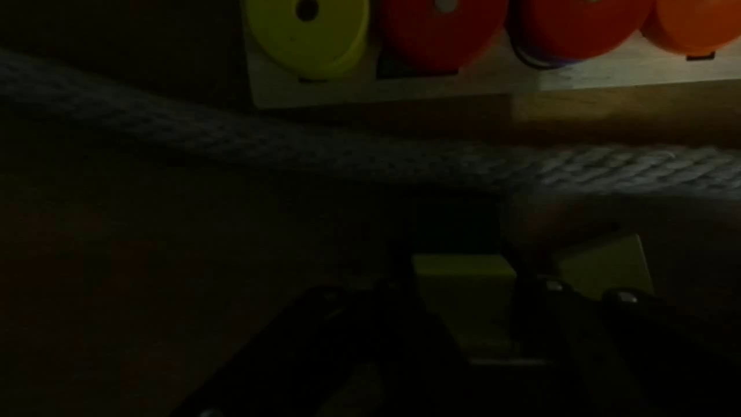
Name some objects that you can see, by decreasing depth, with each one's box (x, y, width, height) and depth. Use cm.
- white rope: [0, 49, 741, 148]; 15.3 cm
- wooden board: [245, 28, 496, 80]; 14.5 cm

